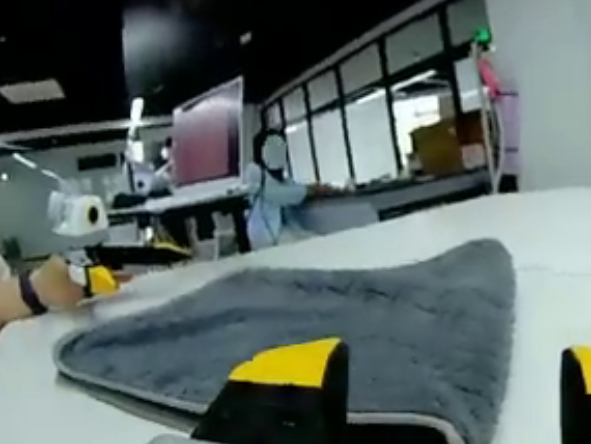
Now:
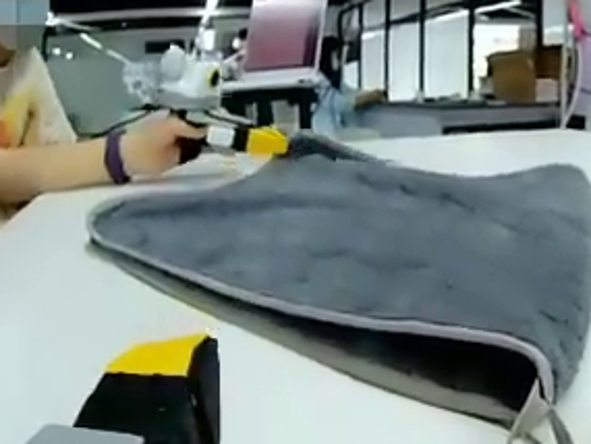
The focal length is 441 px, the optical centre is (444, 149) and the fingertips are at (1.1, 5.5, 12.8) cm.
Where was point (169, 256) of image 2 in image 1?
[131, 380]
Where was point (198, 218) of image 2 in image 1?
[152, 343]
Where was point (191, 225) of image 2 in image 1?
[148, 349]
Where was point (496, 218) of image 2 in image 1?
[417, 304]
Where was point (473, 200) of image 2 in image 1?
[395, 289]
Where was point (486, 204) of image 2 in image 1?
[407, 291]
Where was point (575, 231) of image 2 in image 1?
[490, 304]
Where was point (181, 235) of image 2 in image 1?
[140, 360]
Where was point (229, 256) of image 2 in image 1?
[185, 375]
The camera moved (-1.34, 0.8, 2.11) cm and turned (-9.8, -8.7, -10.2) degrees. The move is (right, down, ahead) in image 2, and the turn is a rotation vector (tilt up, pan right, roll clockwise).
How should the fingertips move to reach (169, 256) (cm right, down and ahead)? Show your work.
In image 1: (131, 380)
Lens distortion: too large to triangulate
Depth ≈ 21.8 cm
Right of the camera ≈ -16.3 cm
Down from the camera ≈ 6.3 cm
From the fingertips = (right, down, depth) − fingertips = (-16.3, 6.3, 21.8) − (1.1, 5.5, 12.8) = (-17.4, 0.8, 9.0) cm
Would closing now pinch that exact spot? no
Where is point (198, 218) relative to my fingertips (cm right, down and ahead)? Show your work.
In image 1: (152, 343)
Lens distortion: too large to triangulate
Depth ≈ 27.1 cm
Right of the camera ≈ -17.3 cm
Down from the camera ≈ 4.9 cm
From the fingertips = (right, down, depth) − fingertips = (-17.3, 4.9, 27.1) − (1.1, 5.5, 12.8) = (-18.4, -0.6, 14.3) cm
Would closing now pinch that exact spot? no
